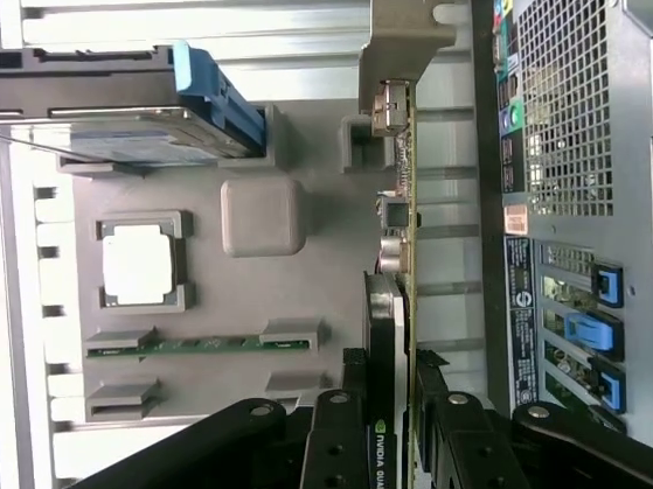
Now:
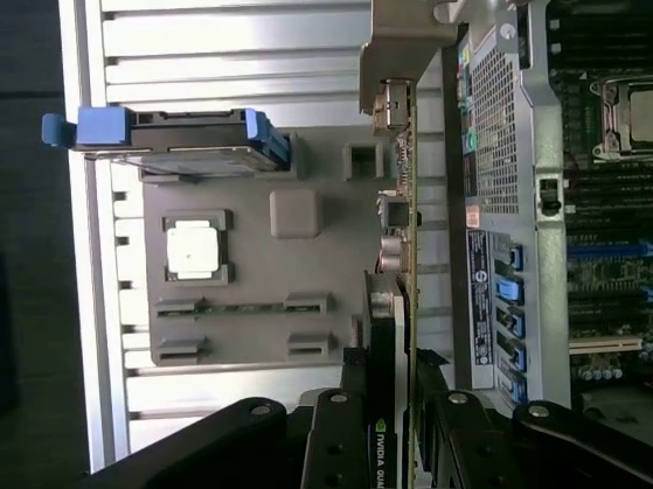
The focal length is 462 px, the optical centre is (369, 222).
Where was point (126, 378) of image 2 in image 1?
[53, 434]
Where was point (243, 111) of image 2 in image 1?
[171, 48]
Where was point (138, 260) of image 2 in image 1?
[69, 278]
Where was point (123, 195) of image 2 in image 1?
[49, 192]
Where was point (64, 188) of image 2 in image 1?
hidden
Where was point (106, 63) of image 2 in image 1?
[24, 16]
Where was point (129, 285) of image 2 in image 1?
[59, 310]
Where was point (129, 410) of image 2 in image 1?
[56, 476]
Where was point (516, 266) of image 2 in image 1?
[610, 299]
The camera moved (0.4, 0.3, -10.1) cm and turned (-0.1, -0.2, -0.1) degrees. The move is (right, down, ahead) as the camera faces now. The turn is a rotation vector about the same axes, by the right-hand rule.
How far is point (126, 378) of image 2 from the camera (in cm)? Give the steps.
Match in image 1: (53, 434)
Lens distortion: small
Corrected for the turn = (53, 434) rotated by (0.1, 0.2, 0.1) degrees = (55, 432)
Shift in x = 55 − 126 = -71 px
Pixels from centre = 55 − 369 = -314 px
Depth = (focal length × move right − pixels from centre × move ahead) ÷ shift = (462 × 0.4 − (-314) × (-10.1)) ÷ (-71) = (184.8 − 3171.4) ÷ (-71) = -2986.6 ÷ (-71) = 42.1 cm
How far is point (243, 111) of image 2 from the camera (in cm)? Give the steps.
Match in image 1: (171, 48)
Lens distortion: small
Corrected for the turn = (171, 48) rotated by (0.1, 0.2, 0.1) degrees = (173, 47)
Shift in x = 173 − 243 = -70 px
Pixels from centre = 173 − 369 = -196 px
Depth = (focal length × move right − pixels from centre × move ahead) ÷ shift = (462 × 0.4 − (-196) × (-10.1)) ÷ (-70) = (184.8 − 1979.6) ÷ (-70) = -1794.8 ÷ (-70) = 25.6 cm
